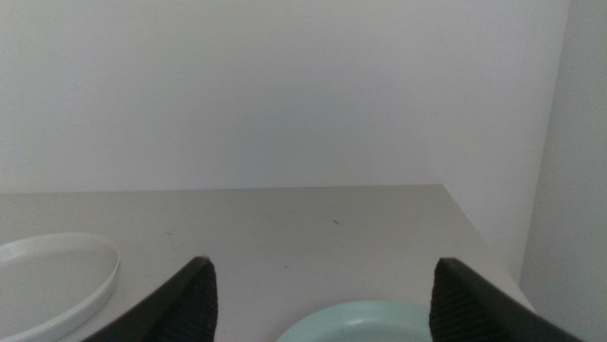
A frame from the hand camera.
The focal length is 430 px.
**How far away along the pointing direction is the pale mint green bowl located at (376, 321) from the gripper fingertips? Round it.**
20 cm

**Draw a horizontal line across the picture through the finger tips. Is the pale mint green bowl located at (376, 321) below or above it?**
below

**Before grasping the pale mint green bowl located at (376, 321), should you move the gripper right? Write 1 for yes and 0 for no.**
1

